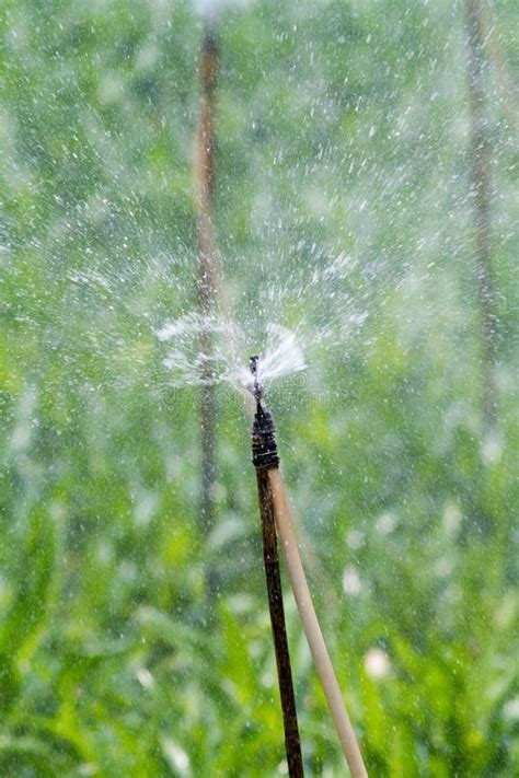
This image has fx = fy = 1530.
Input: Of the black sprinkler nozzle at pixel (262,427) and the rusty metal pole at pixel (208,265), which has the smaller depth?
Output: The black sprinkler nozzle.
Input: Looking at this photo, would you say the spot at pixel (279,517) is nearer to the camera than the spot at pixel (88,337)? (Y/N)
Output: Y.
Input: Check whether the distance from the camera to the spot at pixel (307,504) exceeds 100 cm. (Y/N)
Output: Y.
